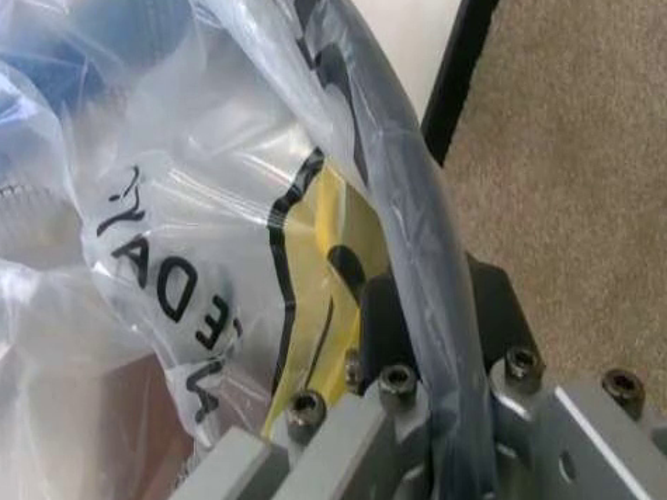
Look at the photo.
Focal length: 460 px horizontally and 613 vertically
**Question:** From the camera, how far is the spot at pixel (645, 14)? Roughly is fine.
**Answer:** Maybe 0.38 metres.

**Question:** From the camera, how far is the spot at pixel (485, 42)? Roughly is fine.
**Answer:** Maybe 0.52 metres.

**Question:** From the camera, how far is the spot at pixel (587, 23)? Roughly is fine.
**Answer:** Maybe 0.42 metres.

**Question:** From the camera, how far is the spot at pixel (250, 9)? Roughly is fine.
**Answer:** Maybe 0.10 metres.

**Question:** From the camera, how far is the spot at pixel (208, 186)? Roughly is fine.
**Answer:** Maybe 0.15 metres.

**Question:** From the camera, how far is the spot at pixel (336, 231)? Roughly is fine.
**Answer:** Maybe 0.13 metres.

